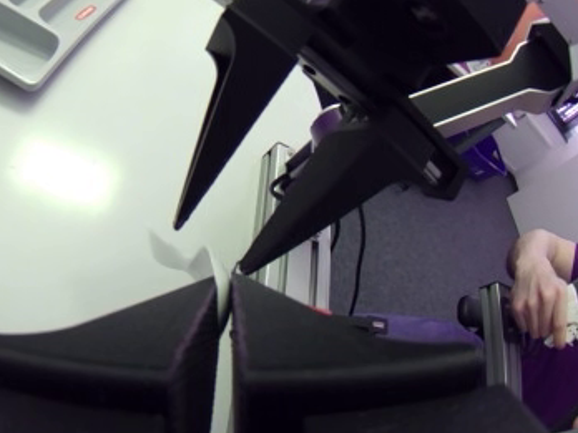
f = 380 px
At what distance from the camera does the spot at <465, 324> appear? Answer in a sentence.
I'd say 86.8 cm.
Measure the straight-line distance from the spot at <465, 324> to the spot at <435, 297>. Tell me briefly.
Around 108.8 cm.
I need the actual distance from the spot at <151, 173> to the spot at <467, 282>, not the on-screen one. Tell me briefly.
About 223.1 cm apart.
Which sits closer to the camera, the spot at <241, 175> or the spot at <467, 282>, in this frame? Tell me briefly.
The spot at <241, 175>, by the look of it.
